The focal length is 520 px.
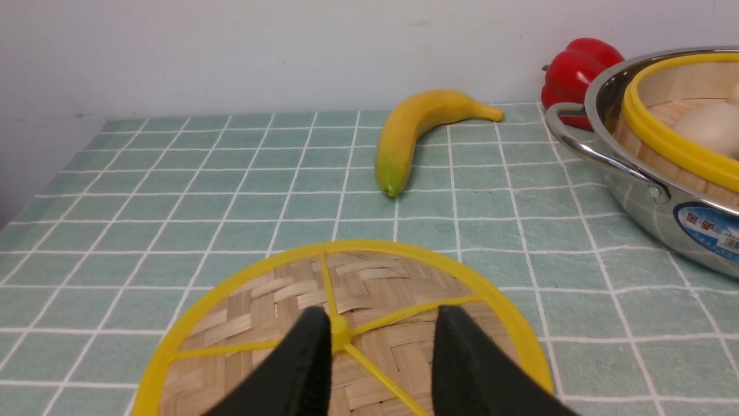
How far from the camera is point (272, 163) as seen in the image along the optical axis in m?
0.483

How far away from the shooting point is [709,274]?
33.4 cm

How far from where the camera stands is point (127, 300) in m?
0.351

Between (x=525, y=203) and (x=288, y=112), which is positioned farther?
(x=288, y=112)

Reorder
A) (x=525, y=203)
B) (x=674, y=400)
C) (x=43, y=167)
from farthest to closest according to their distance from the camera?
(x=43, y=167)
(x=525, y=203)
(x=674, y=400)

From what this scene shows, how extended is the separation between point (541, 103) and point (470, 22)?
0.374 ft

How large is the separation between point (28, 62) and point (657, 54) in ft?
1.991

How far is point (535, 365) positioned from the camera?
0.267 metres

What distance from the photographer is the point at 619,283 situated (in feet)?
1.097

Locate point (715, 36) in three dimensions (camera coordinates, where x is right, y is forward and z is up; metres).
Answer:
(0.337, 0.512, 0.175)

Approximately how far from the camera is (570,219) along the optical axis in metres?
0.388

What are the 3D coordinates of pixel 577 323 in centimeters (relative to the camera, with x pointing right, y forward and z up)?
(12.2, 31.0, -6.5)

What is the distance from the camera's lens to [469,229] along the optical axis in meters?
0.387

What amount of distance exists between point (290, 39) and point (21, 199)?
16.38 inches

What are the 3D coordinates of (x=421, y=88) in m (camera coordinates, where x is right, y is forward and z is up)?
(0.052, 0.550, 0.133)

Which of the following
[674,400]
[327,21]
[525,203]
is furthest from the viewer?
[327,21]

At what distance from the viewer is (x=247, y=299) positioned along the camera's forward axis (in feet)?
1.050

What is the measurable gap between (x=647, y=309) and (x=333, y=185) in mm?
253

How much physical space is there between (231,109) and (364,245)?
296 millimetres

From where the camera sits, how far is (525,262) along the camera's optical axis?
1.165 ft

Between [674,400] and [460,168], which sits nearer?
[674,400]

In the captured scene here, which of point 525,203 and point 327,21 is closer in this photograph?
point 525,203

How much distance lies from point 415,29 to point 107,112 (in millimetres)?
349
